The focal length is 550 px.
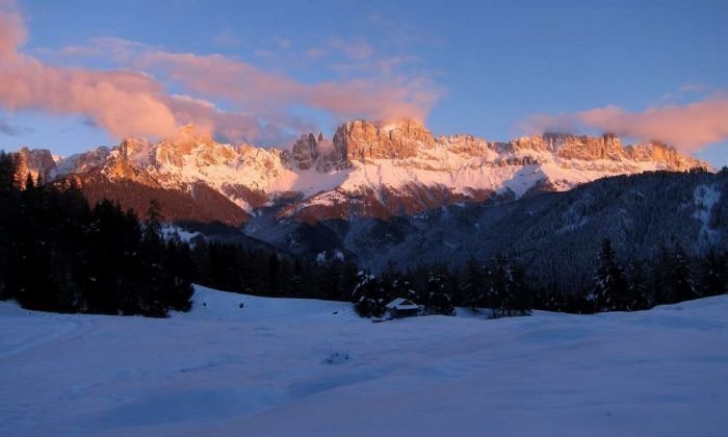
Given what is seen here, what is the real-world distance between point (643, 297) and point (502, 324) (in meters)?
48.4

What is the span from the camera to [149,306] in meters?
49.7

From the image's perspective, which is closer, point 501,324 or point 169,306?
point 501,324

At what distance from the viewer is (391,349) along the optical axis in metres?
18.2

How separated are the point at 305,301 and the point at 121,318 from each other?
1261 inches

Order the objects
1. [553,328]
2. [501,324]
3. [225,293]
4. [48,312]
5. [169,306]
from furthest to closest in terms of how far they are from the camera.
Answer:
[225,293]
[169,306]
[48,312]
[501,324]
[553,328]

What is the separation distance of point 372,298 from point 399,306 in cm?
609

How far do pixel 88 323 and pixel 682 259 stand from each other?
60840 mm

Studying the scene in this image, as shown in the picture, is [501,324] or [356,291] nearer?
[501,324]

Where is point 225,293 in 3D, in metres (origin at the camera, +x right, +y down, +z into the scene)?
(-15.84, 8.60, 62.81)

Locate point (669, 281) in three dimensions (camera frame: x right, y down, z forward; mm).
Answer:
(35082, 7232, 63281)

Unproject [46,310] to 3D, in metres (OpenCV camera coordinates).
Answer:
(-21.37, 6.19, 37.03)

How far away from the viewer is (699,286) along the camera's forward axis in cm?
6456

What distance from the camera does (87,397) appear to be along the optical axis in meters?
12.3

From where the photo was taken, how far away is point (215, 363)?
17031 millimetres

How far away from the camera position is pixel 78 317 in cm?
3138

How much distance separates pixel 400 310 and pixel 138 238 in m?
31.4

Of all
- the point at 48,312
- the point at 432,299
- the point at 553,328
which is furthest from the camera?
the point at 432,299

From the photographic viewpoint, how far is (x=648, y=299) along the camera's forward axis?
71625mm

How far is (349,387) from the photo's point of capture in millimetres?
10719

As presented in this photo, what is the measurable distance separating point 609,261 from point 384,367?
178 feet

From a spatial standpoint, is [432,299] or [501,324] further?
[432,299]

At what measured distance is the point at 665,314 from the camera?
2097 cm
